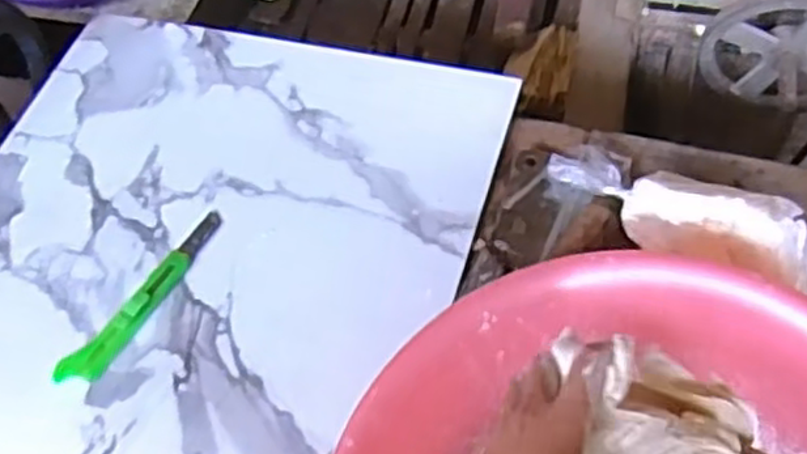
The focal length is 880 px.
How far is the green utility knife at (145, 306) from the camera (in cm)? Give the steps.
Opposite edges: (56, 383), (222, 218)
Physical size across the view ≈ 20.3 cm
Size in pixels = √((222 − 56)² + (383 − 218)²) = 234 px
Depth = focal length × physical size / size in pixels = 880 × 20.3 / 234 = 76.3 cm
